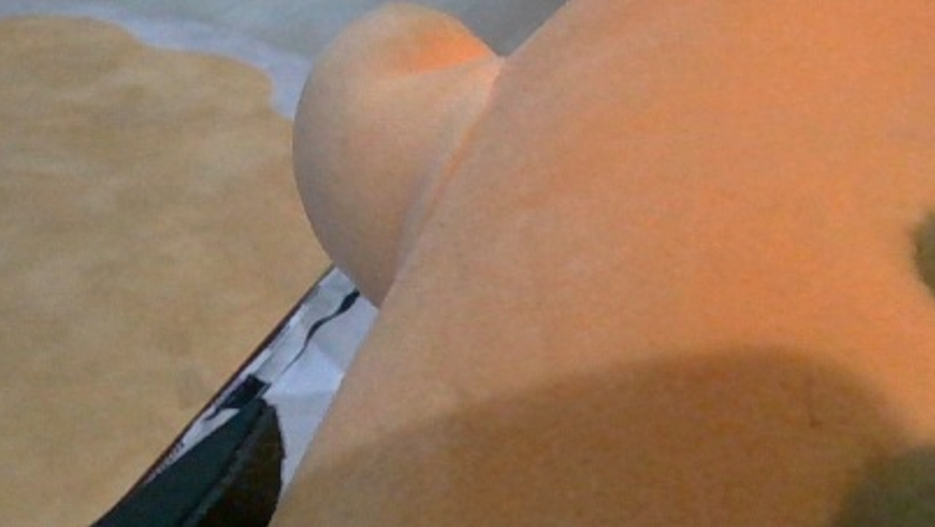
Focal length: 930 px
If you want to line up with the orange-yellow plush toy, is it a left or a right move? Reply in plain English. In the photo, the orange-yellow plush toy is found to the right of the gripper.
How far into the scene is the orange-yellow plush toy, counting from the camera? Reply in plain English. Measured from the camera, the orange-yellow plush toy is 3 in away.
